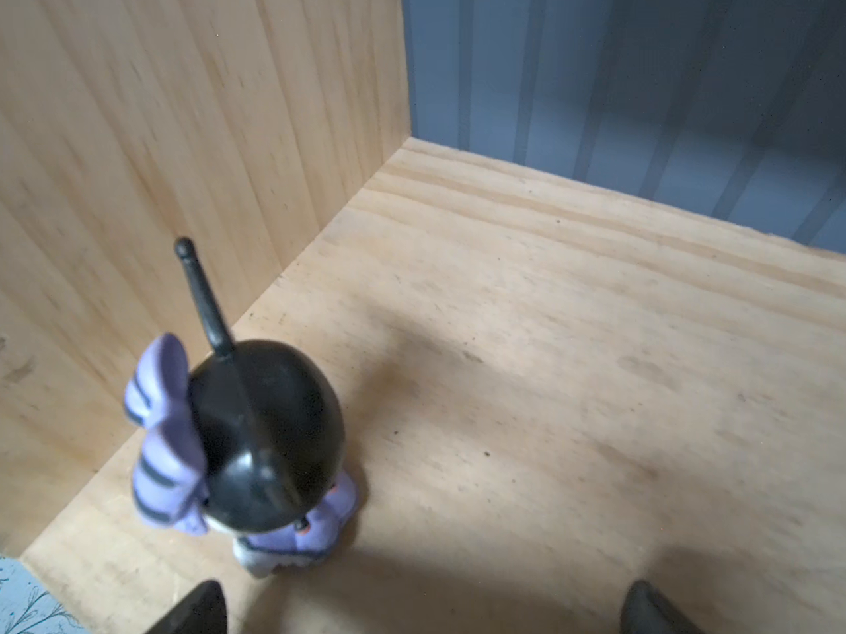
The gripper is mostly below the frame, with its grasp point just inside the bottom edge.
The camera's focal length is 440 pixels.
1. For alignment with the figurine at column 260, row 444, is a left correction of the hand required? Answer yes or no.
yes
